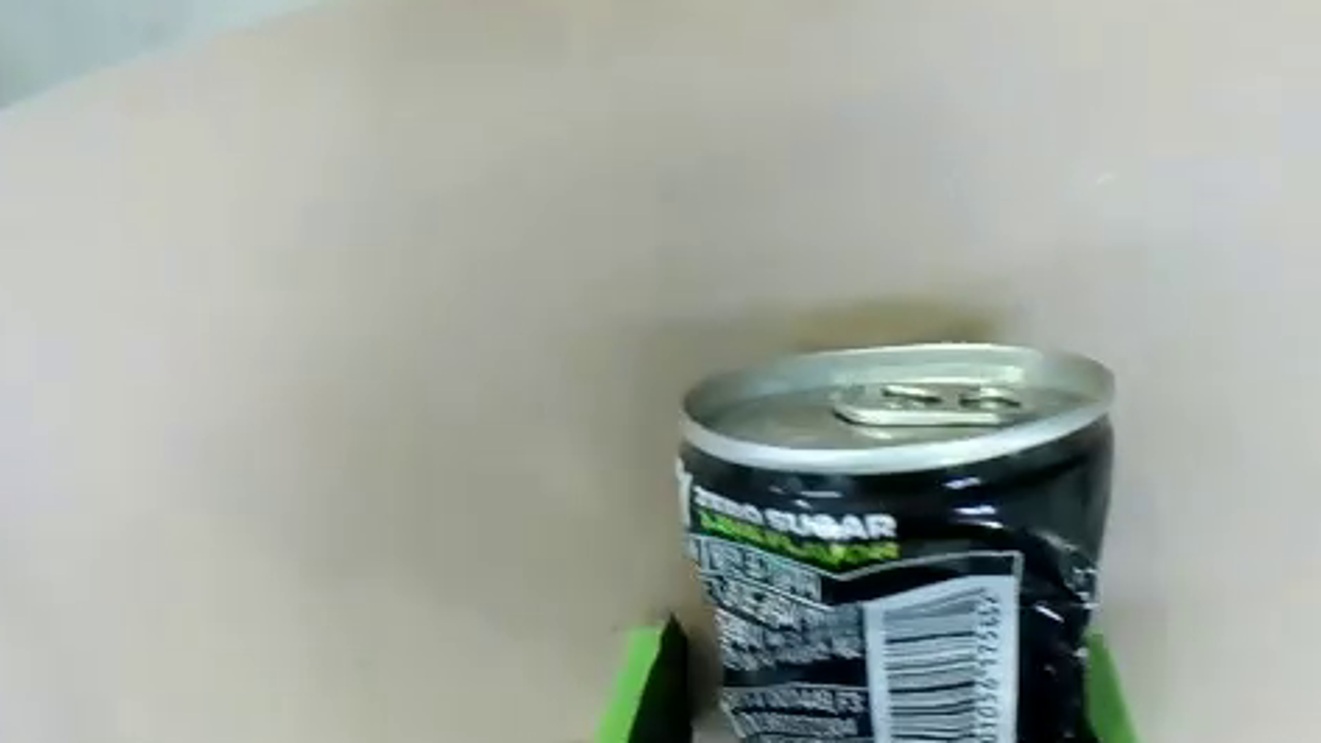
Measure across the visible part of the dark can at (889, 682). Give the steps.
Real size ≈ 4.4 cm
Edge pixels: (724, 678), (1087, 688)
Size in pixels = √((1087 - 724)² + (688 - 678)²) = 363 px
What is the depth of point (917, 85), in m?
0.13
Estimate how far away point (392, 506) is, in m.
0.15
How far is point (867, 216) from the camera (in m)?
0.14
